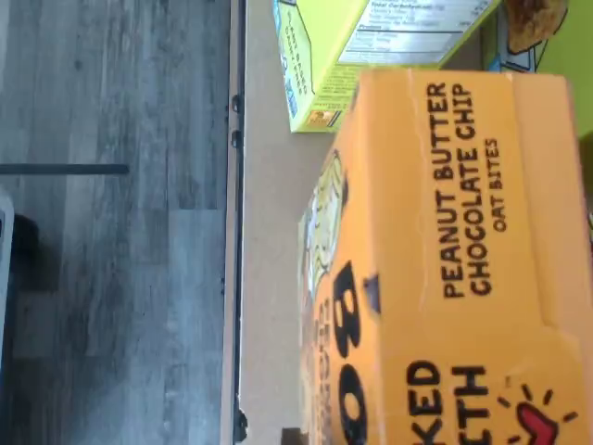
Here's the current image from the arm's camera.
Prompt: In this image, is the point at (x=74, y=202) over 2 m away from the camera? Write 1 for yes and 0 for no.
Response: 0

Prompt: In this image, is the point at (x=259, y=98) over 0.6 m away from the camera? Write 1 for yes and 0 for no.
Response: 0

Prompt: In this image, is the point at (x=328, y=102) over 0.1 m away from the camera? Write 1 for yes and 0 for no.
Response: 1

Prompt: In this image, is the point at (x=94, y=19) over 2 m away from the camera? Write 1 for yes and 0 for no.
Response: 0

